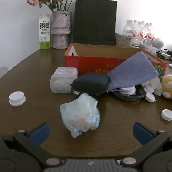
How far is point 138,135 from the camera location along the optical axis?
0.383ft

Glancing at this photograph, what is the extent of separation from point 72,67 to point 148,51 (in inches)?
24.15

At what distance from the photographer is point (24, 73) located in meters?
0.44

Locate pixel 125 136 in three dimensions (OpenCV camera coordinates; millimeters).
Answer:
(67, 86, 205)

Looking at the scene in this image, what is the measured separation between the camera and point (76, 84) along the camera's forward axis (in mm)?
255

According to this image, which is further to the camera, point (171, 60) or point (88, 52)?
point (171, 60)

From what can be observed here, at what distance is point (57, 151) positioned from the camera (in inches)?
6.94

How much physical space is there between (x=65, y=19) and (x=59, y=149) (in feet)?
2.42

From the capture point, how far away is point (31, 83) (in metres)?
0.37

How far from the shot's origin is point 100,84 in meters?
0.26

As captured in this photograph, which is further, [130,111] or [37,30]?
[37,30]

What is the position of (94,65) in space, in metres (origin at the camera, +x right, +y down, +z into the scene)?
(0.026, -0.062, 0.387)

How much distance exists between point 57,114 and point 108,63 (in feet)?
0.70

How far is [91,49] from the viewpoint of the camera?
58.3 centimetres

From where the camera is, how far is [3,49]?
90.3 cm

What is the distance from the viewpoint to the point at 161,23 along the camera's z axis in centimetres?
78.9

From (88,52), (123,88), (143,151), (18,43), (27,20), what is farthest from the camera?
(18,43)

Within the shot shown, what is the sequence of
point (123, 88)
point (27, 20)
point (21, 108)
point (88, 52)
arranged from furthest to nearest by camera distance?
point (27, 20), point (88, 52), point (123, 88), point (21, 108)

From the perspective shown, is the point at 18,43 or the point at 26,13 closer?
the point at 26,13

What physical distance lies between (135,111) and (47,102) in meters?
0.20

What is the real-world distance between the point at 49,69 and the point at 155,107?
378mm

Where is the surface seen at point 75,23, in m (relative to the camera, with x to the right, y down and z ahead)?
(-0.068, -0.380, 0.732)

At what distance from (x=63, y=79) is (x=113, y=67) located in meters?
0.16
